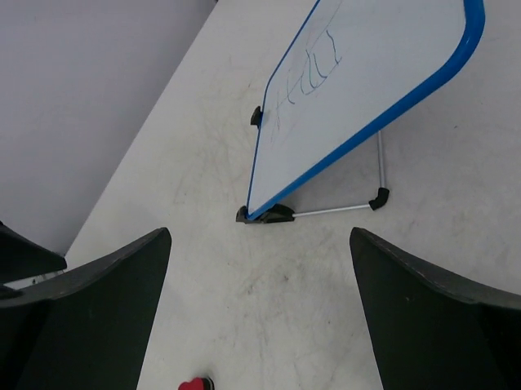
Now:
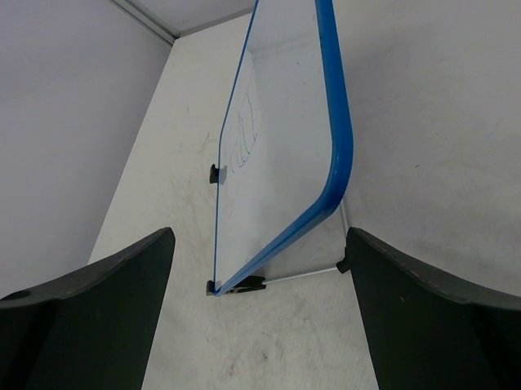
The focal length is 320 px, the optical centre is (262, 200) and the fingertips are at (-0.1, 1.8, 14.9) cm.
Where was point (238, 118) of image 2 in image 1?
[307, 55]
